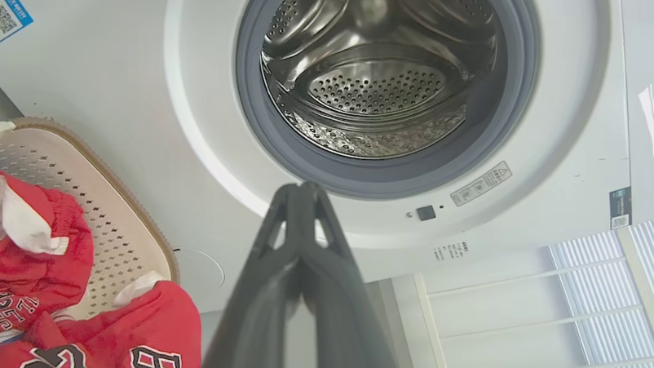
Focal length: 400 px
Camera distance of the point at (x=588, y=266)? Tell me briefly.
The point at (x=588, y=266) is at a depth of 188.2 centimetres.
